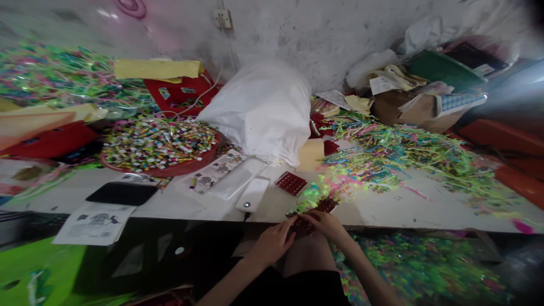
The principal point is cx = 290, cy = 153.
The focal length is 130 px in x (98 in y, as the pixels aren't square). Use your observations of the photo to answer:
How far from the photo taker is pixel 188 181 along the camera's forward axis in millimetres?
489

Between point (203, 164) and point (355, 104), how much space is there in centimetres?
105.2

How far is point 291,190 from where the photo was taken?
0.513m

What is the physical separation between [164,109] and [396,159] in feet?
4.182

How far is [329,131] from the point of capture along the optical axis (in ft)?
2.827

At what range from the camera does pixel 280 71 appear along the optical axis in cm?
60.4

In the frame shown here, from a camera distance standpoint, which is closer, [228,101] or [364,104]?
[228,101]

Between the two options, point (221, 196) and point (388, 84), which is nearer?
point (221, 196)

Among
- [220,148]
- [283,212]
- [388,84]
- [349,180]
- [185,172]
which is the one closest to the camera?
[349,180]

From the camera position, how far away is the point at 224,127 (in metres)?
0.614

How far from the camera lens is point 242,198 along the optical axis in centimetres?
45.0

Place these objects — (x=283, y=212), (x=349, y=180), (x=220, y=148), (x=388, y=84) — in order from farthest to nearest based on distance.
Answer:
(x=388, y=84)
(x=220, y=148)
(x=283, y=212)
(x=349, y=180)

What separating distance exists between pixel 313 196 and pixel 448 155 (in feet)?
2.736

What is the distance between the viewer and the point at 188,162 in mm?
438

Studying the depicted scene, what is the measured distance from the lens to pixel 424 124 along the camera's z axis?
78.7 cm

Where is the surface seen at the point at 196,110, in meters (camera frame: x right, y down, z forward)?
(-0.556, -0.337, 0.797)

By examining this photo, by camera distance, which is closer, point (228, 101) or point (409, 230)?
point (228, 101)

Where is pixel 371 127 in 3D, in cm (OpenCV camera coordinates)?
(49.1, -20.4, 80.3)

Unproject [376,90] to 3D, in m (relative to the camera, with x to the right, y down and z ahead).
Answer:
(0.476, -0.461, 0.741)

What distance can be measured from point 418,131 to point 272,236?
3.156 feet

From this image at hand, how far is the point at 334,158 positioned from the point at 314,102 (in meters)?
0.717

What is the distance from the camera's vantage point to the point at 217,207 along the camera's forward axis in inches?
17.15

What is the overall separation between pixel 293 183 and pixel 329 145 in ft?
1.274
